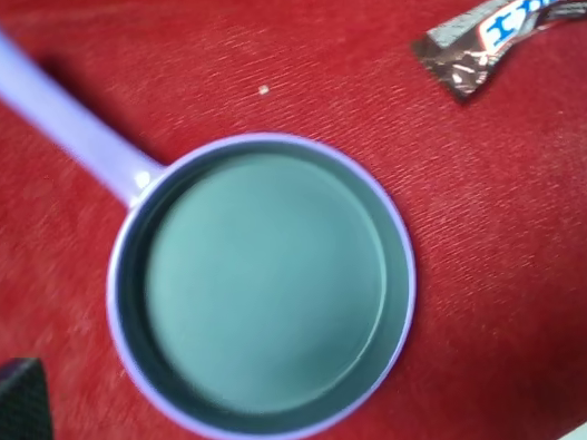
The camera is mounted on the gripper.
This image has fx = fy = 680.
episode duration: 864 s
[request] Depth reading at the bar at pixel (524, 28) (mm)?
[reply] roughly 366mm
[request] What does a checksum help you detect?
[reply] It helps detect whether data was changed or corrupted in storage or transfer.
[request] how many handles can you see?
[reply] Just one
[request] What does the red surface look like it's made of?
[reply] It looks like a soft, velvety fabric.
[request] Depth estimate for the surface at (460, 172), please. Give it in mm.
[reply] roughly 376mm
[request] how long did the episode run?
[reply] 864 s
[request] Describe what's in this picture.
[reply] A toy-like round pan with a purple rim and handle and a teal inside sits on a red cloth, with part of a shiny brown wrapper at the top right and a dark object at the lower left edge.
